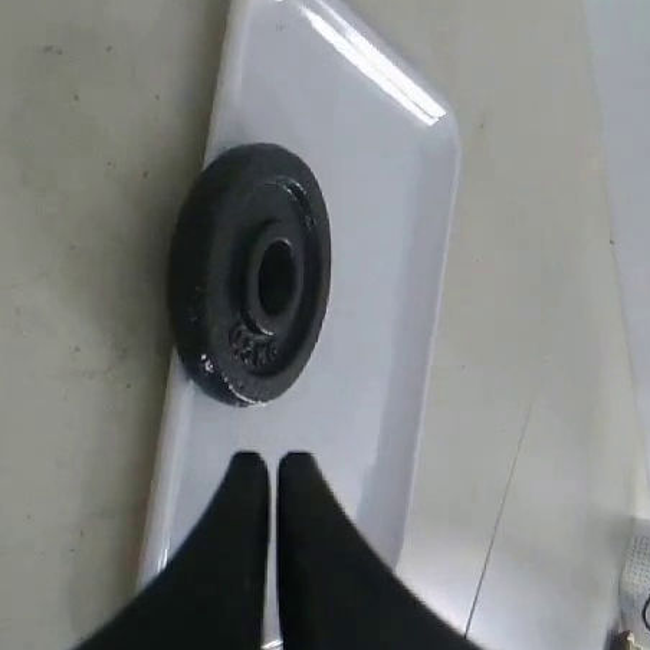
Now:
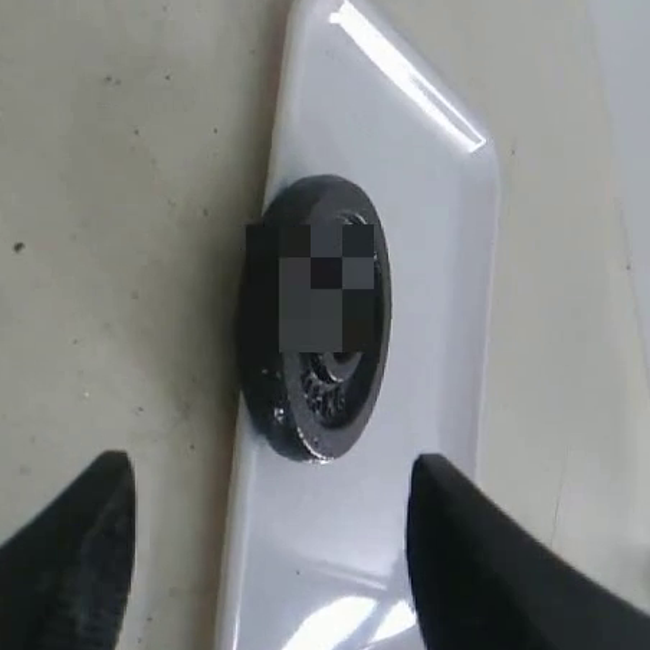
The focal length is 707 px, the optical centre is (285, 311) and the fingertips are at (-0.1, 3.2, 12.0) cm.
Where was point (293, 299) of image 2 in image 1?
[219, 256]
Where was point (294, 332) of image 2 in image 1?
[219, 286]
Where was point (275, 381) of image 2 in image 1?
[200, 330]
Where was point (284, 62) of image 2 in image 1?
[226, 35]
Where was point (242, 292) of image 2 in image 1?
[173, 247]
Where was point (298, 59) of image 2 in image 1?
[241, 32]
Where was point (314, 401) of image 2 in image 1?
[243, 351]
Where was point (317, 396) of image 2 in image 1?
[246, 346]
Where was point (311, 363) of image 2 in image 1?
[240, 315]
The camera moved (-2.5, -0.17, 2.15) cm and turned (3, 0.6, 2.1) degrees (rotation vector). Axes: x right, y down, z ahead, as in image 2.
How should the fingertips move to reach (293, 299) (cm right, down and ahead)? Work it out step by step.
Same point in image 1: (219, 256)
Lens distortion: small
With the camera's turn undone = (219, 256) rotated by (-3, -0.6, -2.1) degrees = (210, 296)
Shift in x = 210 - 293 = -83 px
Pixels from centre = 210 - 285 = -75 px
Depth = (focal length · move right - pixels from centre · move ahead) / shift = (707 · (-2.5) - (-75) · 2.15) / (-83) = (-1767.5 - (-161.25)) / (-83) = -1606.25 / (-83) = 19.4 cm
Right of the camera = (x - centre x) · depth / focal length = (293 - 285) · 19.4 / 707 = 0.2 cm
Down from the camera = (y - centre y) · depth / focal length = (299 - 311) · 19.4 / 707 = -0.3 cm
Offset = (right, down, depth) - fingertips = (0.2, -0.3, 19.4) - (-0.1, 3.2, 12.0) = (0.3, -3.5, 7.4) cm
If I closed now, would that point be between the fingertips? no
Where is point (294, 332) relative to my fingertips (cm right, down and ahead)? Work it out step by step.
Same point in image 1: (219, 286)
Lens distortion: small
With the camera's turn undone = (219, 286) rotated by (-3, -0.6, -2.1) degrees = (211, 326)
Shift in x = 211 - 294 = -83 px
Pixels from centre = 211 - 285 = -74 px
Depth = (focal length · move right - pixels from centre · move ahead) / shift = (707 · (-2.5) - (-74) · 2.15) / (-83) = (-1767.5 - (-159.1)) / (-83) = -1608.4 / (-83) = 19.4 cm
Right of the camera = (x - centre x) · depth / focal length = (294 - 285) · 19.4 / 707 = 0.2 cm
Down from the camera = (y - centre y) · depth / focal length = (332 - 311) · 19.4 / 707 = 0.6 cm
Offset = (right, down, depth) - fingertips = (0.2, 0.6, 19.4) - (-0.1, 3.2, 12.0) = (0.3, -2.6, 7.4) cm
If I closed now, would that point be between the fingertips? no
